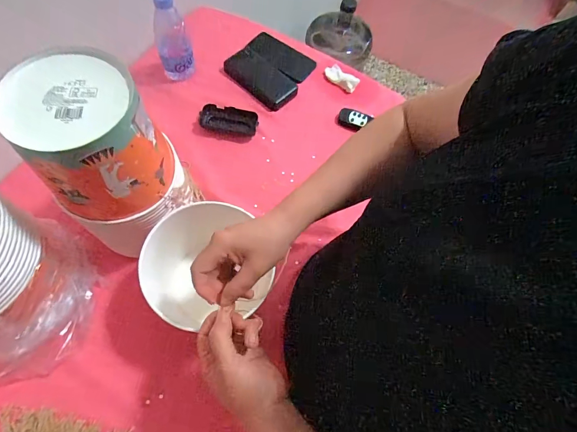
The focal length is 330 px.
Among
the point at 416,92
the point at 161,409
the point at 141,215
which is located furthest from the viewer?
the point at 416,92

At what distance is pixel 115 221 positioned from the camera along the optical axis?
1.327ft

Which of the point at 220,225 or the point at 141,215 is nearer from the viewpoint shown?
the point at 141,215

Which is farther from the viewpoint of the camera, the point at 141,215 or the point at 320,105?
the point at 320,105

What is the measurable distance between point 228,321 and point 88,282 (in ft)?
0.929

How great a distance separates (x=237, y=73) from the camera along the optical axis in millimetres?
698

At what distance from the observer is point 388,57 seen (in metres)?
1.724

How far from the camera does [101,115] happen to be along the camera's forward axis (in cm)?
31.9

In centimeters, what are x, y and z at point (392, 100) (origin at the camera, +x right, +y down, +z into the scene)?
(22.3, -24.9, 74.2)

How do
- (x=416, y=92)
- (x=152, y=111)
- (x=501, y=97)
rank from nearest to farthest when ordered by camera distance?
(x=501, y=97), (x=152, y=111), (x=416, y=92)

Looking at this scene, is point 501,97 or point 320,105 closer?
point 501,97

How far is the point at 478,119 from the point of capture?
320 mm

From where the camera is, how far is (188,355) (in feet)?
1.722

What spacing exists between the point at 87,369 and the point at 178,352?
0.128 metres

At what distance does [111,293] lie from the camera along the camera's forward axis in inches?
19.75

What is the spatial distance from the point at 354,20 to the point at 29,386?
1.489 m

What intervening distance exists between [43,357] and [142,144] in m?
0.335

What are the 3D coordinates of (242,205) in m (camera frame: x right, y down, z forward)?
(-0.083, -0.018, 0.587)

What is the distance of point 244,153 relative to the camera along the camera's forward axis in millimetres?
627

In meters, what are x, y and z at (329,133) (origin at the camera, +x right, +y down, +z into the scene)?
(0.080, -0.165, 0.677)

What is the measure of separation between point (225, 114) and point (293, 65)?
19.0cm

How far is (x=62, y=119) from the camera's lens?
31.1cm

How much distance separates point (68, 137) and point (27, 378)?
359 mm
